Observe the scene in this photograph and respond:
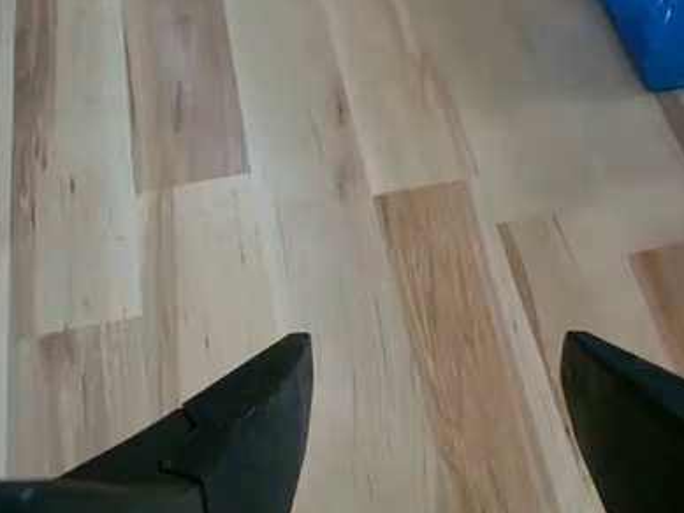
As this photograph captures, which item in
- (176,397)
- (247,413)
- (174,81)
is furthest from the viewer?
(174,81)

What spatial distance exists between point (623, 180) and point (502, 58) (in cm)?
7.6

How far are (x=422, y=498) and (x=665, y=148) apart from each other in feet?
0.572

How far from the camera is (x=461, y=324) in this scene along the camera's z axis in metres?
0.202

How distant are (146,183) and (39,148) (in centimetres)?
4.5

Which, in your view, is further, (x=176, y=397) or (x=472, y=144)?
(x=472, y=144)

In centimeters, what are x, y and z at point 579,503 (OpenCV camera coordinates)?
(7.6, 7.9, 17.7)

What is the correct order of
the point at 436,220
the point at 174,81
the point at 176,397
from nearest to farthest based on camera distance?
the point at 176,397 < the point at 436,220 < the point at 174,81

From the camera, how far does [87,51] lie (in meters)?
0.252

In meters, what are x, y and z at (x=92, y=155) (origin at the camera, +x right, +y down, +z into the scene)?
(-0.096, -0.039, 0.231)

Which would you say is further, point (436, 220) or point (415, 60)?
point (415, 60)

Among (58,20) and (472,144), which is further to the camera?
(58,20)

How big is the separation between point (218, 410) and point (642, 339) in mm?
175

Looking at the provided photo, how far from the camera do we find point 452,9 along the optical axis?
10.39 inches

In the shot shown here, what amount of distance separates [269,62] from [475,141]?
94 mm

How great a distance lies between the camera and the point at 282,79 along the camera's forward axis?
0.807 feet

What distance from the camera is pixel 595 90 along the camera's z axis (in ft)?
0.803

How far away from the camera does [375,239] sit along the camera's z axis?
0.216m

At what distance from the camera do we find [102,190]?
0.736ft

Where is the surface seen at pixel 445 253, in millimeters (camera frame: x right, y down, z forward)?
(39, -1, 213)

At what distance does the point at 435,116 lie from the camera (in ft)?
0.783

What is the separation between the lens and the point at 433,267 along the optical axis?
0.691 ft

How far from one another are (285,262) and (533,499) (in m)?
0.116
